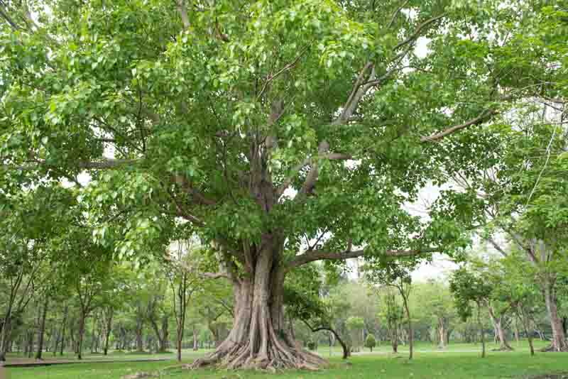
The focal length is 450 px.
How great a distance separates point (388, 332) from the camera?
71.6m

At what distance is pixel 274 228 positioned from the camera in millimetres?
12883

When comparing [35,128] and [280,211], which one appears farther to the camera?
[280,211]

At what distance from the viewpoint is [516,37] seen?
353 inches

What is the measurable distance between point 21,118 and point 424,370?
493 inches

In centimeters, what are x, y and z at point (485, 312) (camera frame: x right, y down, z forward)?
(2606, 1595, 5806)

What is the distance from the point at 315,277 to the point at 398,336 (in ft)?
175

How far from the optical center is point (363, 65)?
496 inches

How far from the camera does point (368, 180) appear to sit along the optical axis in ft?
43.1

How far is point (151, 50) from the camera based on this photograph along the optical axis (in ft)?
33.2

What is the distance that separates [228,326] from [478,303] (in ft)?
116

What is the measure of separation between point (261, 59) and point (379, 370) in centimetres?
1060

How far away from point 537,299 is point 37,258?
106 feet

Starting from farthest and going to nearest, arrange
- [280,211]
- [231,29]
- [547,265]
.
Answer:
[547,265]
[280,211]
[231,29]

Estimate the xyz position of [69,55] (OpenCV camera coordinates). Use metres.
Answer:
(-4.16, -2.59, 8.69)

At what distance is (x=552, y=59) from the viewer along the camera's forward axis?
748 centimetres

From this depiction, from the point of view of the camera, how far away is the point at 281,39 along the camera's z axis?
342 inches

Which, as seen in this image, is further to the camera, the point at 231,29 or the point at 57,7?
the point at 57,7

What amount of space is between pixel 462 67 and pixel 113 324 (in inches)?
2260

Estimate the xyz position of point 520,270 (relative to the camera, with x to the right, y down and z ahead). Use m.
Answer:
(11.80, 4.06, 22.42)

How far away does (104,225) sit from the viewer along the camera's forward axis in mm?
8367

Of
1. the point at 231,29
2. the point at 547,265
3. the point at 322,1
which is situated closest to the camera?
the point at 322,1

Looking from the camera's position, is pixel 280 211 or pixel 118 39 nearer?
pixel 118 39
